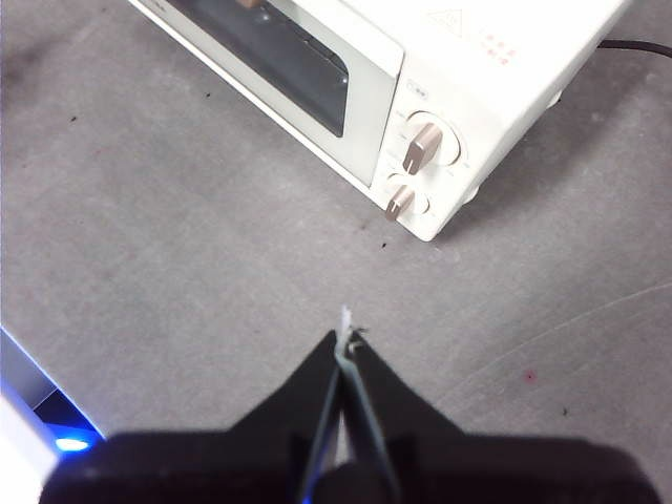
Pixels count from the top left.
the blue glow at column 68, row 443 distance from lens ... 0.352 metres
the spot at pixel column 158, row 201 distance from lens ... 0.406 metres
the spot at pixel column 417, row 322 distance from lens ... 0.392 metres
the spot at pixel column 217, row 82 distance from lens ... 0.448 metres
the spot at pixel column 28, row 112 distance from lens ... 0.421 metres
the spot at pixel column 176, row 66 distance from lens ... 0.450 metres
